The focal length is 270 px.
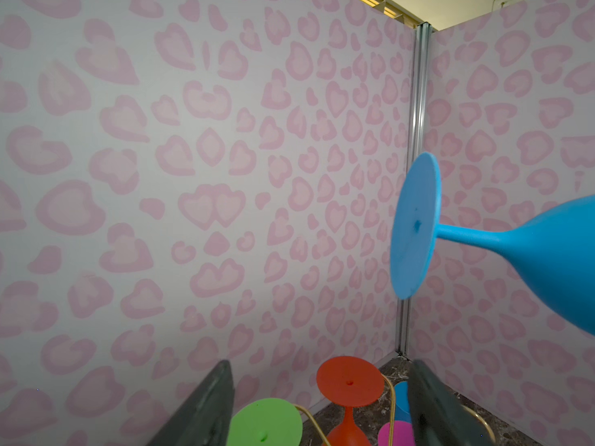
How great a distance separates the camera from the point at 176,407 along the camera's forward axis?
0.516 meters

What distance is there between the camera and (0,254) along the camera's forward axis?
0.368 metres

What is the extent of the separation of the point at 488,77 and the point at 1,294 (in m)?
0.998

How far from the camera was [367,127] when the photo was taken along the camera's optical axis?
714 millimetres

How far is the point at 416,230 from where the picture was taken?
14.3cm

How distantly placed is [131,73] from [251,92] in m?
0.193

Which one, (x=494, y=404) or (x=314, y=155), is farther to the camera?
(x=494, y=404)

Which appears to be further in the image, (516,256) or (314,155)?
(314,155)

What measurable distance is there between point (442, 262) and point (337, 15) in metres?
0.682

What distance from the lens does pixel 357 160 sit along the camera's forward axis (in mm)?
706

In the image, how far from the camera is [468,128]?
69.8cm

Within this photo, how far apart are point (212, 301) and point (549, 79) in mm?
844

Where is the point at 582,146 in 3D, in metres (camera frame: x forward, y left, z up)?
(0.527, -0.603, 0.152)

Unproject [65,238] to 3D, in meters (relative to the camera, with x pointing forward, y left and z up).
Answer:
(0.402, 0.319, -0.020)

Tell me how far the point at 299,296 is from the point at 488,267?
0.516m

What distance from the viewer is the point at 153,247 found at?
0.466 meters

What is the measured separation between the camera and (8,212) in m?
0.368

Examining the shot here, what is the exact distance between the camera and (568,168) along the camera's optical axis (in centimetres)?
54.8

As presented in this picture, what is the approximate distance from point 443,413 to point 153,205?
480 mm

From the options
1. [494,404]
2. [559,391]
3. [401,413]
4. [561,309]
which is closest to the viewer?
[561,309]

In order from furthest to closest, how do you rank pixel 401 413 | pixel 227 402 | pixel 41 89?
pixel 401 413, pixel 41 89, pixel 227 402

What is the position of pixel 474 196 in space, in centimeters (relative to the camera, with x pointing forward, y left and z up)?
(70.5, -48.3, 6.8)

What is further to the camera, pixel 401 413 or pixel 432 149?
pixel 432 149
